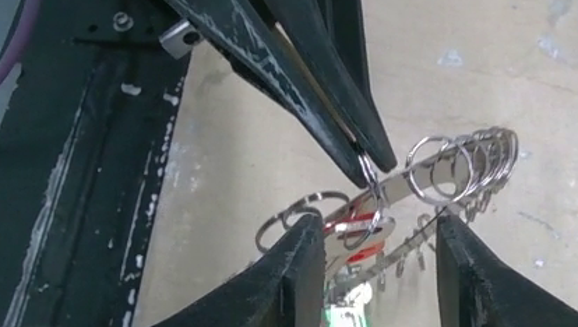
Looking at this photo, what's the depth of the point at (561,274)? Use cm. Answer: 32.9
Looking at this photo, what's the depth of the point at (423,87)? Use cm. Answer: 39.6
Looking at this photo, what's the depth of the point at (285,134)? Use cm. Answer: 39.5
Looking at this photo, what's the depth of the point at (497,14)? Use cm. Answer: 41.5
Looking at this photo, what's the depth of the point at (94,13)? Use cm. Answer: 44.6
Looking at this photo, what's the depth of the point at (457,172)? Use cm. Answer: 19.6
